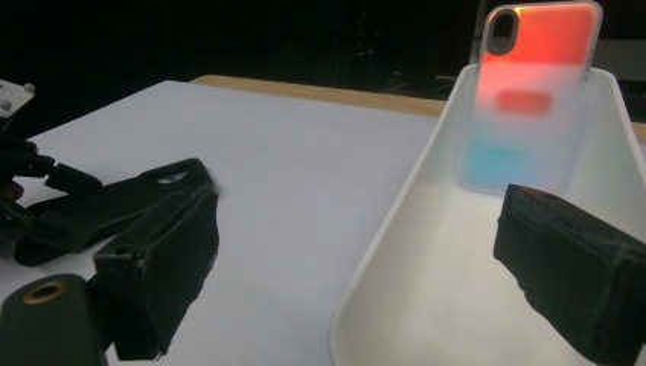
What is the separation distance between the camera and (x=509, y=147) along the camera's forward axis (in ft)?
0.893

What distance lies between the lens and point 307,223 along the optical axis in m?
0.279

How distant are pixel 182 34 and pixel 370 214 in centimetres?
140.1

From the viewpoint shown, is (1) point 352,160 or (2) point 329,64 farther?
(2) point 329,64

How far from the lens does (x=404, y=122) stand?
0.408 metres

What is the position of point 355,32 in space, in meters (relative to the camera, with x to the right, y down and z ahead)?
(0.182, -0.813, 1.797)

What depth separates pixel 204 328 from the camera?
210 mm

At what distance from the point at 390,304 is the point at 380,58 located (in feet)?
6.545

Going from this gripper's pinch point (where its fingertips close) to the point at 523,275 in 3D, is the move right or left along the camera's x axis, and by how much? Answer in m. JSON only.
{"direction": "right", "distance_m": 0.042}

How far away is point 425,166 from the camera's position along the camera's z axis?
0.181 meters

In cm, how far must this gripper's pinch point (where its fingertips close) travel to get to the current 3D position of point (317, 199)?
19.2

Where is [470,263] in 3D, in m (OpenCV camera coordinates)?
(0.103, 0.056, 0.230)

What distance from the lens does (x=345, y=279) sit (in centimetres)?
22.9

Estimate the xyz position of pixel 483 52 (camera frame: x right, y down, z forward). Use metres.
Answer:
(0.129, -0.103, 0.262)

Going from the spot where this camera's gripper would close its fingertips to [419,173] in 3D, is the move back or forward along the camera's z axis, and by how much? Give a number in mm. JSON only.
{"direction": "forward", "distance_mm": 59}

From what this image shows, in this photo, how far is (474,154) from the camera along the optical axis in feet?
0.930

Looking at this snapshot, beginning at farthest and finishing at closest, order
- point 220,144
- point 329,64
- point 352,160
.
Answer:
1. point 329,64
2. point 220,144
3. point 352,160

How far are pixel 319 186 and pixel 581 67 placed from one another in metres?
0.225

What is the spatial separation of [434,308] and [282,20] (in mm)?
1499

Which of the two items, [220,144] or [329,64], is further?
[329,64]

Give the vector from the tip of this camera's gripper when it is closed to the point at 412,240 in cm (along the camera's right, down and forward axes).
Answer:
(4.2, 2.6, 7.5)

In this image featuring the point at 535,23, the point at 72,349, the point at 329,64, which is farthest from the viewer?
the point at 329,64

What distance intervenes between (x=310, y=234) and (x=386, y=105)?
0.294 m

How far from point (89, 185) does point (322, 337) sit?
11.17 inches

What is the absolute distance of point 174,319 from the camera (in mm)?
71

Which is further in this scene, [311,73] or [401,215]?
[311,73]

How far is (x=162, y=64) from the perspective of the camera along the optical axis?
1.302 metres
